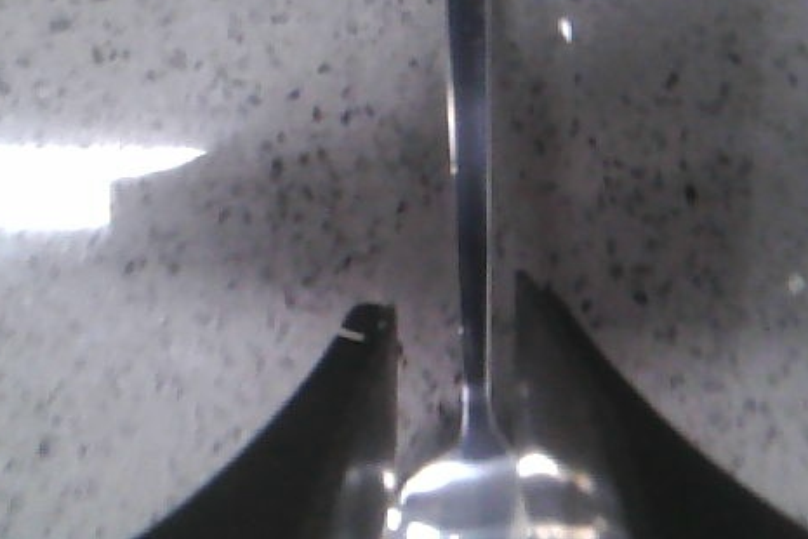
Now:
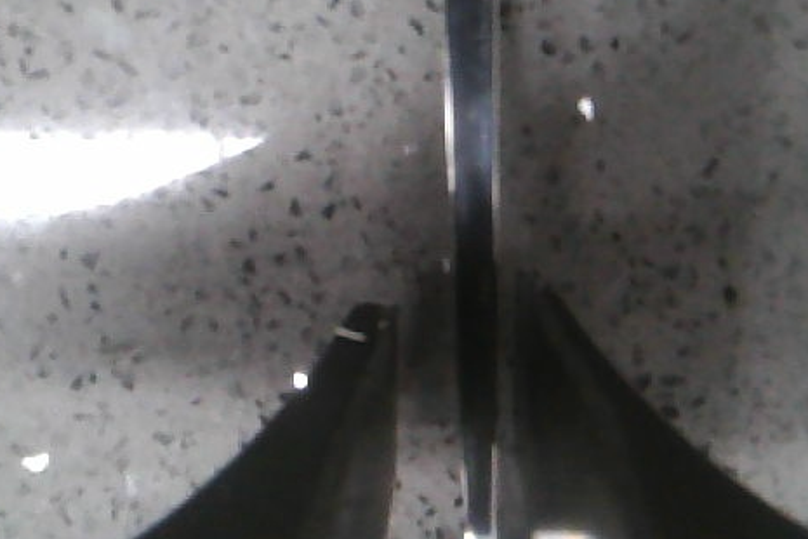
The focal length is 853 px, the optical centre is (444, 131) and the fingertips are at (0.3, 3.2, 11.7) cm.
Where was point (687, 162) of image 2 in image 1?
[651, 75]
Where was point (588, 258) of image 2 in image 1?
[567, 160]
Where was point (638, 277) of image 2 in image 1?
[611, 177]
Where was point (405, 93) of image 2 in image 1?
[410, 13]
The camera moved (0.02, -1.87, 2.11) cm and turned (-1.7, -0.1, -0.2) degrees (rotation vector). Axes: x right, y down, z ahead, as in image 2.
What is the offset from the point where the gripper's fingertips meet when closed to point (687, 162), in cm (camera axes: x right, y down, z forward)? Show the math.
In image 1: (651, 75)
Lens distortion: small
Corrected for the turn = (651, 75) rotated by (1.7, 0.1, 0.2) degrees = (653, 50)
Shift in y = 50 - 162 = -112 px
Pixels from centre = 50 - 131 = -81 px
Depth = (focal length * move down - pixels from centre * move ahead) / shift = (853 * (-1.87) - (-81) * 2.11) / (-112) = (-1595.11 - (-170.91)) / (-112) = -1424.2 / (-112) = 12.7 cm
Right of the camera = (x - centre x) * depth / focal length = (687 - 444) * 12.7 / 853 = 3.6 cm
Down from the camera = (y - centre y) * depth / focal length = (162 - 131) * 12.7 / 853 = 0.5 cm
From the fingertips = (right, down, depth) - fingertips = (3.6, 0.5, 12.7) - (0.3, 3.2, 11.7) = (3.3, -2.7, 1.0) cm
Is that point where the fingertips would close? no
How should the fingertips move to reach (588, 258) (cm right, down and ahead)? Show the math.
In image 1: (567, 160)
Lens distortion: small
Corrected for the turn = (567, 160) rotated by (1.7, 0.1, 0.2) degrees = (568, 135)
Shift in y = 135 - 258 = -123 px
Pixels from centre = 135 - 131 = 4 px
Depth = (focal length * move down - pixels from centre * move ahead) / shift = (853 * (-1.87) - 4 * 2.11) / (-123) = (-1595.11 - 8.44) / (-123) = -1603.55 / (-123) = 13.0 cm
Right of the camera = (x - centre x) * depth / focal length = (588 - 444) * 13.0 / 853 = 2.2 cm
Down from the camera = (y - centre y) * depth / focal length = (258 - 131) * 13.0 / 853 = 1.9 cm
From the fingertips = (right, down, depth) - fingertips = (2.2, 1.9, 13.0) - (0.3, 3.2, 11.7) = (1.9, -1.3, 1.3) cm
Is that point where the fingertips would close? no
